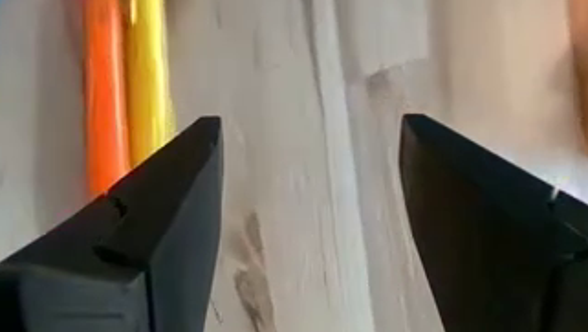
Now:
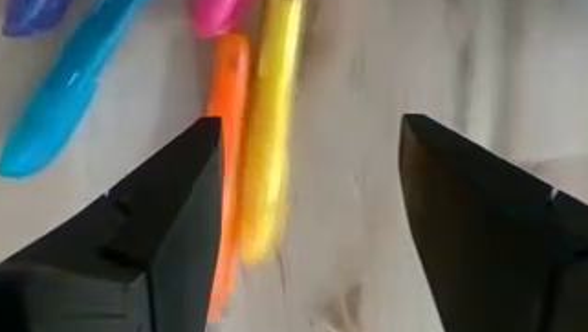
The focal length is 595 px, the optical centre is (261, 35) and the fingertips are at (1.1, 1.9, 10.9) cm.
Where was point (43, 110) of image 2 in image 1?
out of view
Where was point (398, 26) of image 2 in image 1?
out of view
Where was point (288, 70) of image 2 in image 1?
[158, 15]
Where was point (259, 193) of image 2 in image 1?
[148, 138]
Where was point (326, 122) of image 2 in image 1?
[198, 62]
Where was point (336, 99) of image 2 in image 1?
[202, 36]
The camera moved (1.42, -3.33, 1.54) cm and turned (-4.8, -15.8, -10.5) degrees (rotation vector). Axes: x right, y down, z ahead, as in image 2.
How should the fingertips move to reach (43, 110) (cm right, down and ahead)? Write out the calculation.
In image 1: out of view, so can't triangulate
Depth ≈ 16.0 cm
Right of the camera = (x - centre x) · depth / focal length = (43 - 261) · 16.0 / 595 = -5.9 cm
Down from the camera = (y - centre y) · depth / focal length = (110 - 35) · 16.0 / 595 = 2.0 cm
From the fingertips = (right, down, depth) - fingertips = (-5.9, 2.0, 16.0) - (1.1, 1.9, 10.9) = (-7.0, 0.1, 5.1) cm
Between the fingers? no
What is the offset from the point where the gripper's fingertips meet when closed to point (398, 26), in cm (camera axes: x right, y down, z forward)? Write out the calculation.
In image 1: out of view, so can't triangulate
Depth ≈ 18.2 cm
Right of the camera = (x - centre x) · depth / focal length = (398 - 261) · 18.2 / 595 = 4.2 cm
Down from the camera = (y - centre y) · depth / focal length = (26 - 35) · 18.2 / 595 = -0.3 cm
From the fingertips = (right, down, depth) - fingertips = (4.2, -0.3, 18.2) - (1.1, 1.9, 10.9) = (3.1, -2.2, 7.3) cm
Between the fingers? no
